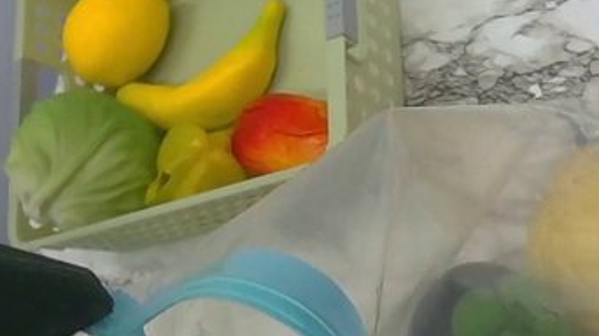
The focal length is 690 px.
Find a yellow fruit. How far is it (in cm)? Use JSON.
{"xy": [118, 27], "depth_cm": 48.4}
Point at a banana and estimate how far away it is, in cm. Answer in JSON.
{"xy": [211, 100], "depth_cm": 44.7}
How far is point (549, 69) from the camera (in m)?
0.36
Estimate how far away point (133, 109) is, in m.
0.48
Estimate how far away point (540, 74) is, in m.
0.37
